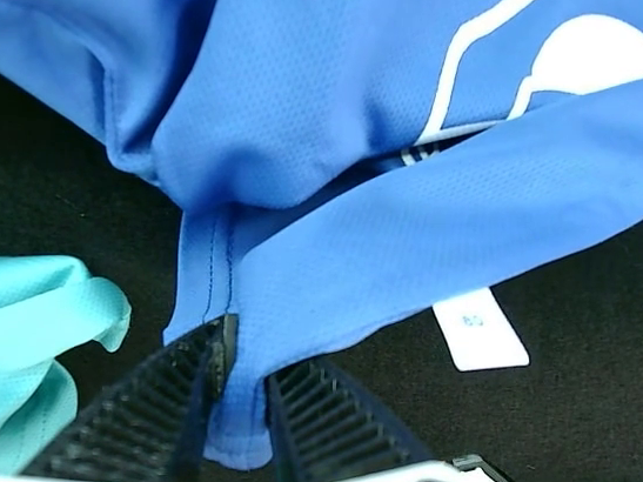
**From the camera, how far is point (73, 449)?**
Approximately 8.2cm

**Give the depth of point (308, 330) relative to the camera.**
Approximately 11.8cm

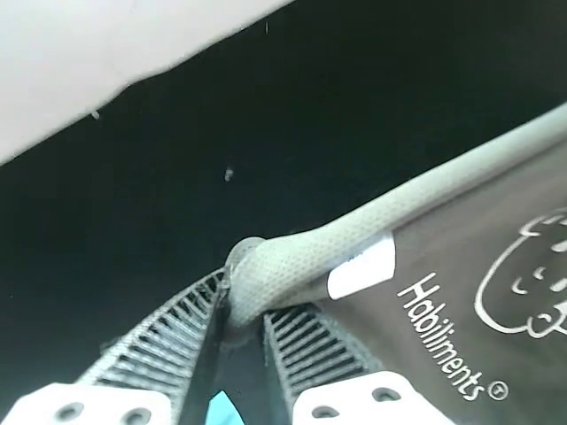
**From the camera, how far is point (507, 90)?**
Approximately 27.4cm

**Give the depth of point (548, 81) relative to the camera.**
Approximately 26.9cm

